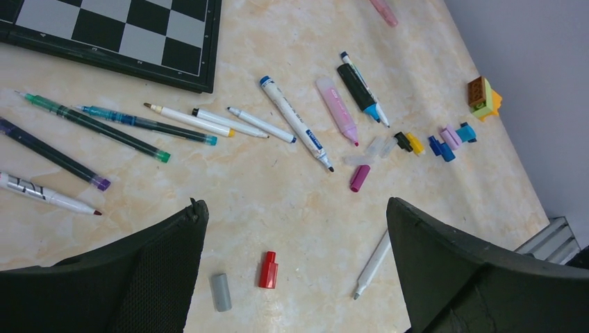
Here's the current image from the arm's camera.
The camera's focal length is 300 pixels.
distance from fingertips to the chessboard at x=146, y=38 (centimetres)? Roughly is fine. about 25 centimeters
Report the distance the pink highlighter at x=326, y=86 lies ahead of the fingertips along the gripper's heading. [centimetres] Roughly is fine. about 26 centimeters
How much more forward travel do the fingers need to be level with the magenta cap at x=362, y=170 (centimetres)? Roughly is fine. about 17 centimeters
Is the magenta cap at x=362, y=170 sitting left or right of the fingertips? right
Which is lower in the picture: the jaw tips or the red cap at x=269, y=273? the red cap at x=269, y=273
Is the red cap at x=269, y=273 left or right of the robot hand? left
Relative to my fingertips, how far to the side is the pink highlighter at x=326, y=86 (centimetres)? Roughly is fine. right 4 centimeters
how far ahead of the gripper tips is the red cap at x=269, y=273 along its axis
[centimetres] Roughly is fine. about 2 centimeters
